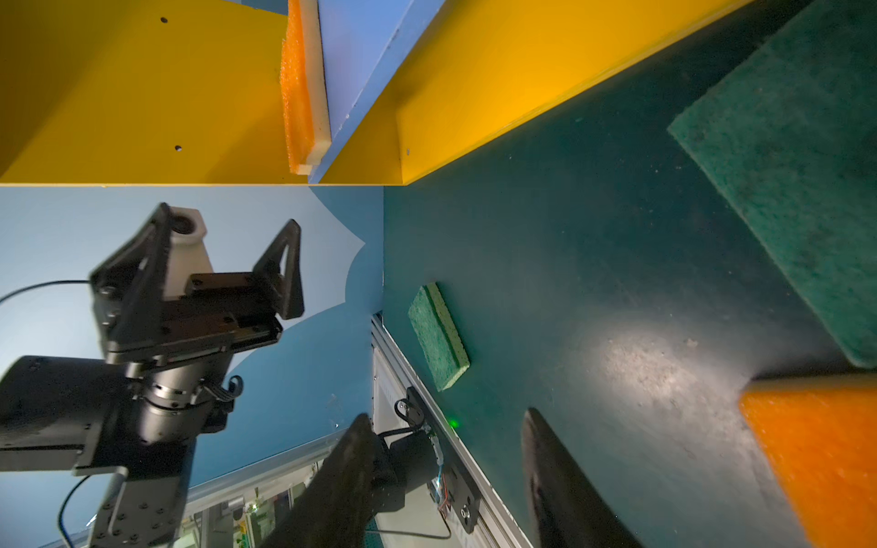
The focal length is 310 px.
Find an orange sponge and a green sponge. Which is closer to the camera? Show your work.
Orange sponge: at (303, 82), depth: about 25.3 cm
Green sponge: at (427, 313), depth: about 41.1 cm
Comparison: 25.3 < 41.1
Answer: orange sponge
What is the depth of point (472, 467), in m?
0.388
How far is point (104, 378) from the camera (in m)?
0.224
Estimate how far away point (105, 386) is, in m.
0.223
